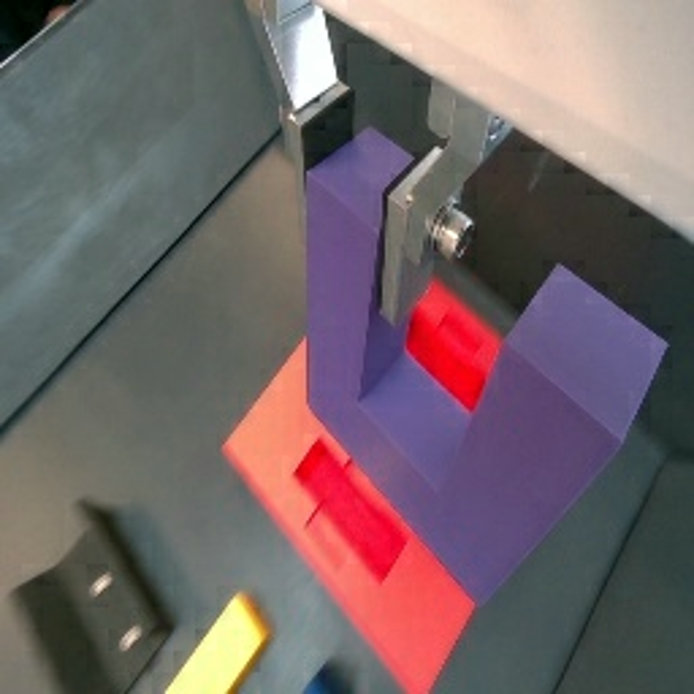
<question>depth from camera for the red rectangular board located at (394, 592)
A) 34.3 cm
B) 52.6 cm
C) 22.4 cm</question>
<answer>A) 34.3 cm</answer>
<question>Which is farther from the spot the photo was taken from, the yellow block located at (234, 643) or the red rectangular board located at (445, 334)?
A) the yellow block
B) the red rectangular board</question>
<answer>B) the red rectangular board</answer>
